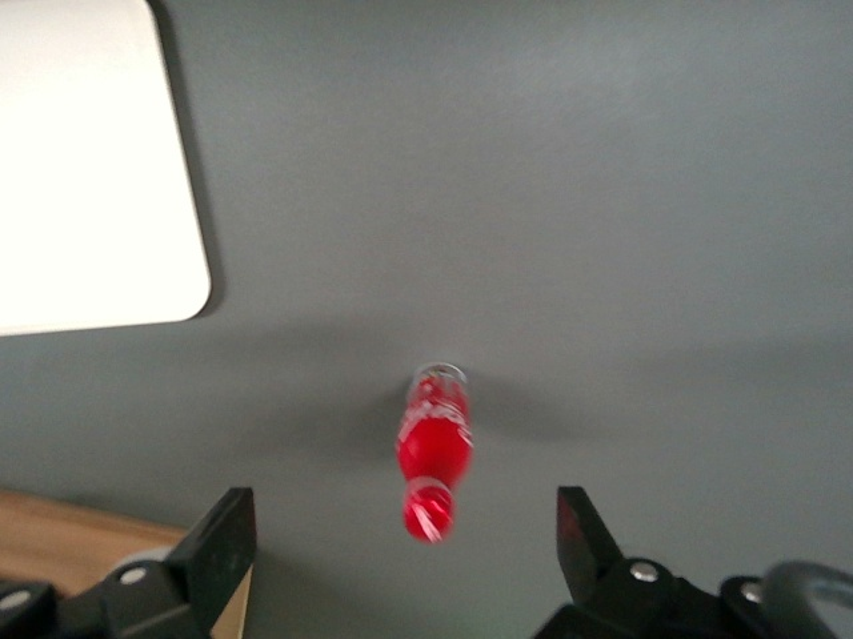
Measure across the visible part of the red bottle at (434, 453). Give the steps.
True size ≈ 4.6 cm
Edges: (397, 453), (471, 453)
Size in the image = 471 − 397 = 74 px
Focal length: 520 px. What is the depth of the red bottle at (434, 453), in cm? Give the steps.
Depth = focal length × true size / size in the image = 520 × 4.6 / 74 = 32.3 cm
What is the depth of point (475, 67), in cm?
37.5
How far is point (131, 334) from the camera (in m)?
0.438
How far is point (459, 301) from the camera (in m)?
0.423
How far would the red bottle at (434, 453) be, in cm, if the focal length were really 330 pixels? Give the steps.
Depth = focal length × true size / size in the image = 330 × 4.6 / 74 = 20.5 cm
